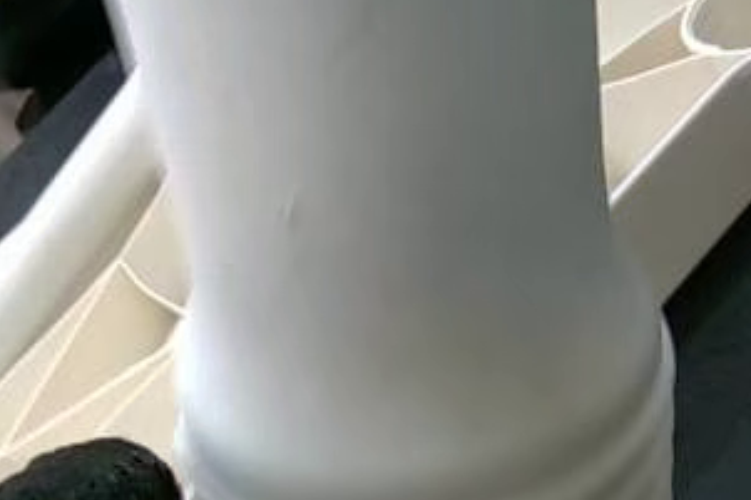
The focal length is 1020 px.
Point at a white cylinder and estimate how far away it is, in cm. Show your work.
Pixel: (426, 356)
Edge pixels: (191, 276), (607, 212)
Span in the image = √((607 - 191)² + (276 - 212)²) = 421 px
True span ≈ 3.2 cm
Distance = focal length · true span / span in the image = 1020 · 3.2 / 421 = 7.8 cm
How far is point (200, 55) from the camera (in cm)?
6.7
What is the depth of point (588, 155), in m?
0.074
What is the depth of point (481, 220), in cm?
6.9
